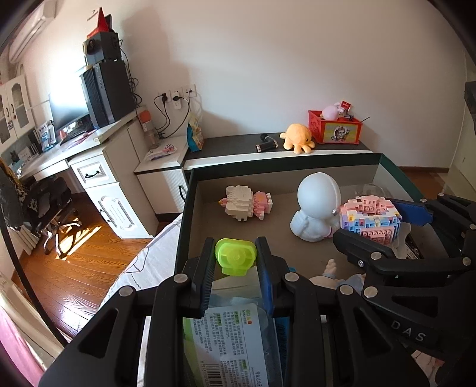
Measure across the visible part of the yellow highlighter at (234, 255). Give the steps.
Actual size: about 2.3 cm
Endpoints: (232, 276), (237, 239)
Apparent size = sqrt((237 - 232)^2 + (276 - 239)^2) = 37 px
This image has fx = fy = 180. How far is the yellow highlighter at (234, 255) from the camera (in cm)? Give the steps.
Distance from the camera = focal length * actual size / apparent size = 180 * 2.3 / 37 = 11.2 cm
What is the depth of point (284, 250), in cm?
17.3
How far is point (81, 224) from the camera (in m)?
1.20
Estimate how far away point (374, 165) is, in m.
0.21
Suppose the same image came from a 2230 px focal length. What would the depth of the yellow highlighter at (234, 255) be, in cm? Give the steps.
Distance from the camera = focal length * actual size / apparent size = 2230 * 2.3 / 37 = 138.6 cm
